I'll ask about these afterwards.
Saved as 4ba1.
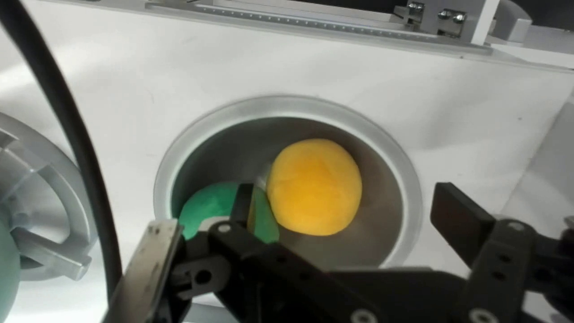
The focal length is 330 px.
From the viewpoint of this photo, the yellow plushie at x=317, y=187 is 0.190 metres away.
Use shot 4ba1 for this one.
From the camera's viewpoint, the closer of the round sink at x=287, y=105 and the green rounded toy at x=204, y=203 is the round sink.
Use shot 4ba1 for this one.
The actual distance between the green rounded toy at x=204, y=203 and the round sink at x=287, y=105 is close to 0.079 metres.
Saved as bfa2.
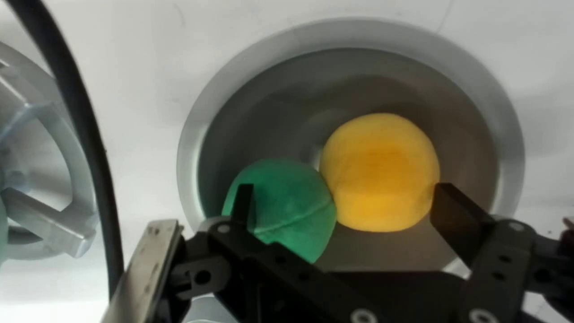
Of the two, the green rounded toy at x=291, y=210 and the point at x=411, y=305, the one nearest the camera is the point at x=411, y=305.
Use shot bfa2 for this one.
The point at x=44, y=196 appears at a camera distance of 0.175 metres.
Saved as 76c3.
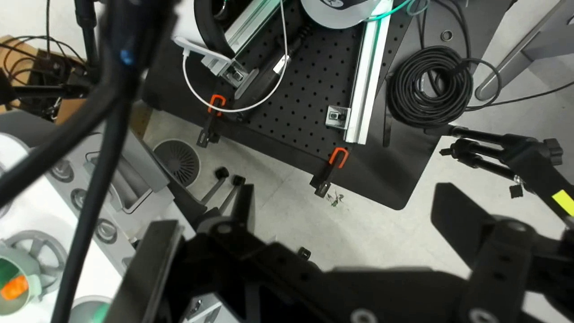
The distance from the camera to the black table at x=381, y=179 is 0.691 metres.
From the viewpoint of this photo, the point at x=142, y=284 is 0.087 metres away.
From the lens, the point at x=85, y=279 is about 0.639 metres away.
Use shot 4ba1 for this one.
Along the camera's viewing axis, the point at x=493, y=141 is 0.172 metres out.
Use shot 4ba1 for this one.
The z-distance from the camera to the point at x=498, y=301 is 0.073 metres.
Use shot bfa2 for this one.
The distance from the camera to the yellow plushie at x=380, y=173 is 0.145 metres.
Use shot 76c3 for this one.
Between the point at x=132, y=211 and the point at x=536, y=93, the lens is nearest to the point at x=132, y=211.
